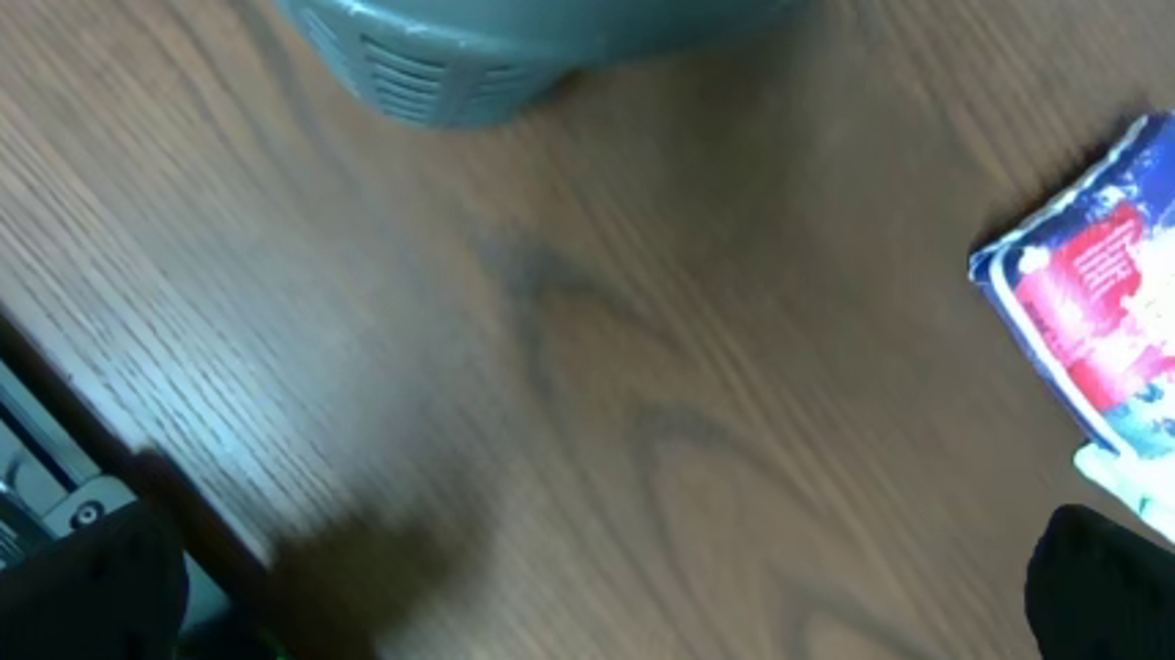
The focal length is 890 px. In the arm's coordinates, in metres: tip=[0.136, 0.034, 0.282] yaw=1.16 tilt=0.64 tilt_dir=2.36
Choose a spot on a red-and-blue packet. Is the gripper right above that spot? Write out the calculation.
Red-and-blue packet: at (1151, 286)
Spot straight below the gripper: (413, 410)
Error right in the picture ~ 0.325 m
Error up in the picture ~ 0.058 m
Picture right, in the arm's axes = (cos(yaw), sin(yaw)) = (cos(1.16), sin(1.16)) = (0.399, 0.917)
Picture up, in the arm's axes = (-sin(yaw), cos(yaw)) = (-0.917, 0.399)
Move = error right * picture right + error up * picture up = 0.325 * (0.399, 0.917) + 0.058 * (-0.917, 0.399) = (0.076, 0.321) m
Goal = tip + move = (0.136, 0.034) + (0.076, 0.321) = (0.212, 0.355) m
Distance to move = sqrt(0.076**2 + 0.321**2) = 0.330 m
Lined up (within 0.02 m)? 0.330 >= 0.02, so no
